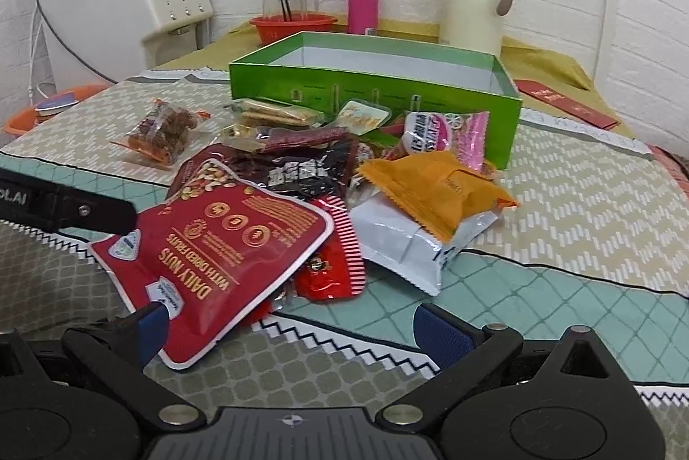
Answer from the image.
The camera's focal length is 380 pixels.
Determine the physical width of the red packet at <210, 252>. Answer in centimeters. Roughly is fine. 11cm
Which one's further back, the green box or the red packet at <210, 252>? The green box
